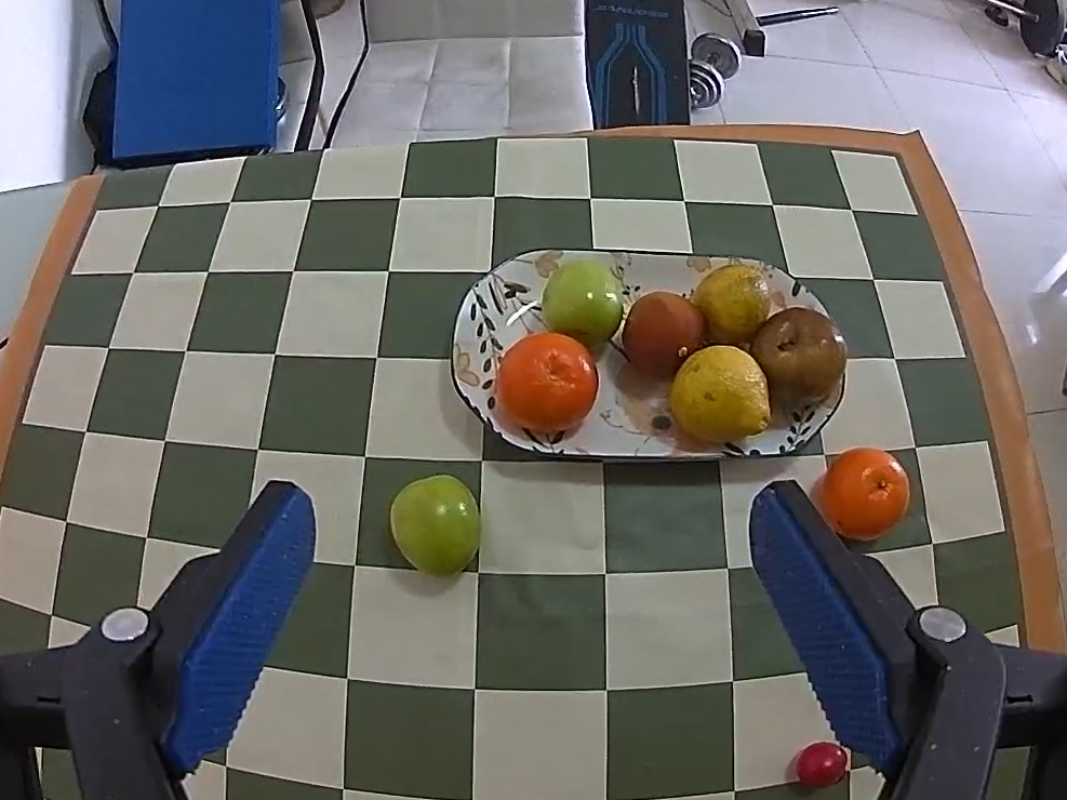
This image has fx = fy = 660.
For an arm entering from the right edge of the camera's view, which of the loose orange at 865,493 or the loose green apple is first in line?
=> the loose orange
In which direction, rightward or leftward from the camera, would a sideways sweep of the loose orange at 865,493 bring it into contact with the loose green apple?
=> leftward
